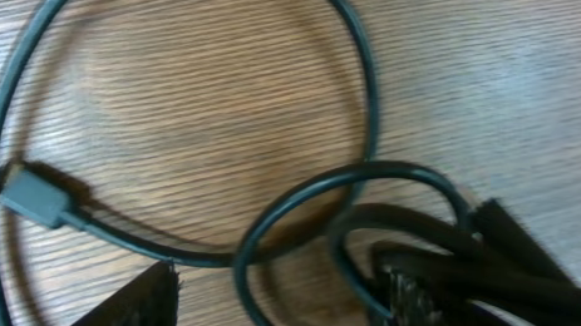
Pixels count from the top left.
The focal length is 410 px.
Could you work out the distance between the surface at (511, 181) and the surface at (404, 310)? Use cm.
~12.5 cm
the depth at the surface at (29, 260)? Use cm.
~15.0 cm
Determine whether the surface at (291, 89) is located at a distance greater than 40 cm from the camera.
No
